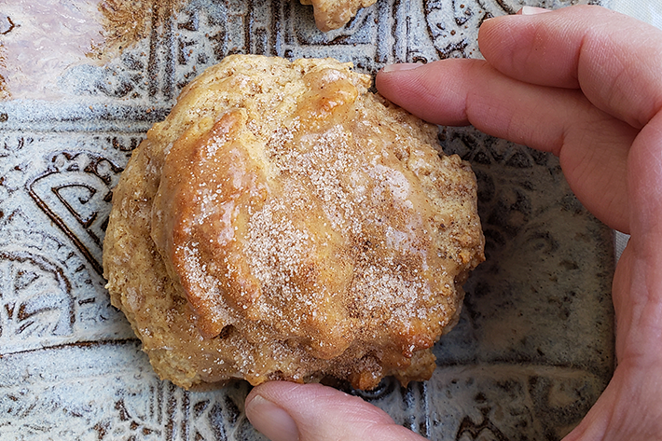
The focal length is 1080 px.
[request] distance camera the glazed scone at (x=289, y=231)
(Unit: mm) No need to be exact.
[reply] 225 mm
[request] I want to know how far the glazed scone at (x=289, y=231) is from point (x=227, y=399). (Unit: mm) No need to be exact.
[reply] 51 mm
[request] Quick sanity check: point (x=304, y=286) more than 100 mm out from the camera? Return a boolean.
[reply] True
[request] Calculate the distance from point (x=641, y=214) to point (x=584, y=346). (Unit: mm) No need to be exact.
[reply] 52 mm
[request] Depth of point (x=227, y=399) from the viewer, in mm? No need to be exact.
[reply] 251 mm
